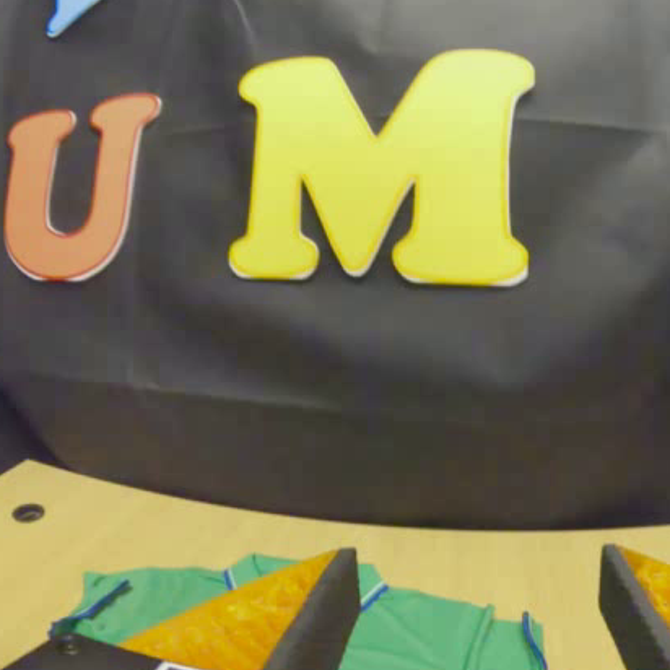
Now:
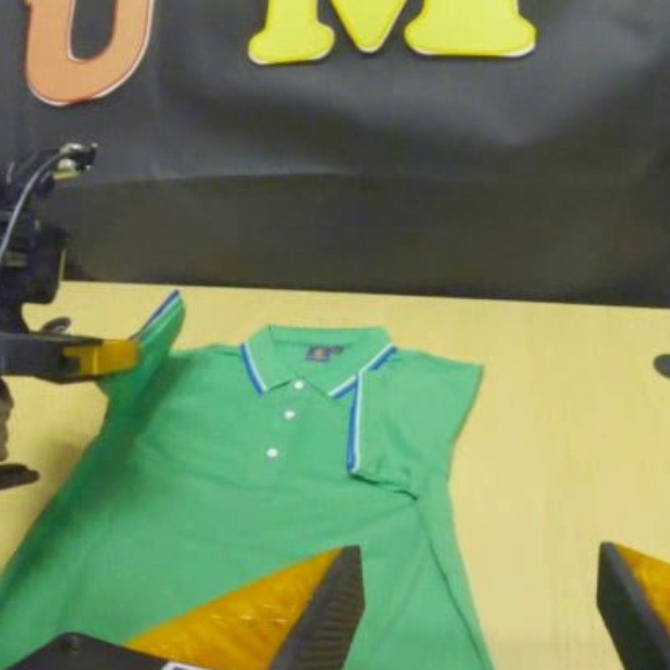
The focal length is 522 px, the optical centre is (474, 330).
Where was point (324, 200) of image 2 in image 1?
[308, 430]
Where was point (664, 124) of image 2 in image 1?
[660, 347]
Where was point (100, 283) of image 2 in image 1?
[77, 476]
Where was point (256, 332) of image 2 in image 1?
[239, 559]
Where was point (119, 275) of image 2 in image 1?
[98, 473]
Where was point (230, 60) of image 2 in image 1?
[210, 267]
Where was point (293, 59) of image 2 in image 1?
[275, 276]
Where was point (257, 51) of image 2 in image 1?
[238, 261]
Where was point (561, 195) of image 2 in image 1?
[555, 428]
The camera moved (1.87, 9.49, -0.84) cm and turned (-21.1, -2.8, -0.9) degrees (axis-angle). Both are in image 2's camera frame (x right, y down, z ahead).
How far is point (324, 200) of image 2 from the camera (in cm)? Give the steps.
Match in image 1: (308, 430)
Lens distortion: too large to triangulate
Estimated depth ≈ 62.8 cm
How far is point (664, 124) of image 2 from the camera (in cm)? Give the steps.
Match in image 1: (660, 347)
Lens distortion: too large to triangulate
Estimated depth ≈ 54.7 cm
